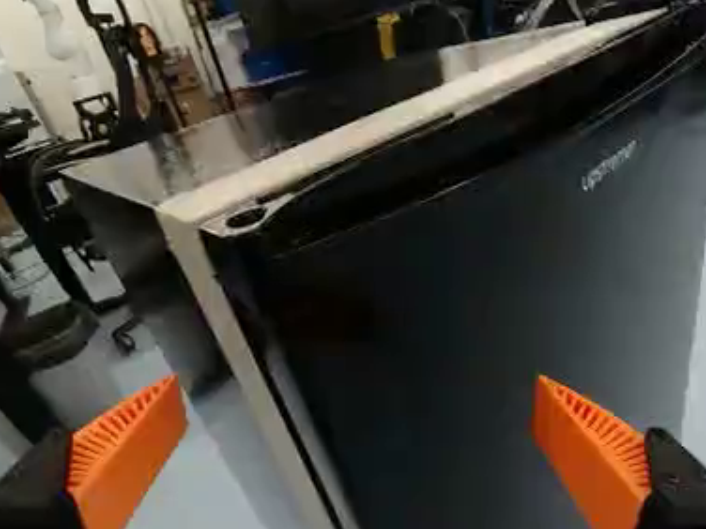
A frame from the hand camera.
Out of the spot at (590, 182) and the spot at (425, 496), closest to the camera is the spot at (425, 496).
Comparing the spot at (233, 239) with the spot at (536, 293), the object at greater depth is the spot at (536, 293).
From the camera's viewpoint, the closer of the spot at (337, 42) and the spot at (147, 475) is the spot at (147, 475).
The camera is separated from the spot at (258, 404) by 23 centimetres.
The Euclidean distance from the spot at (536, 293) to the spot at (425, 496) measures 13 centimetres.
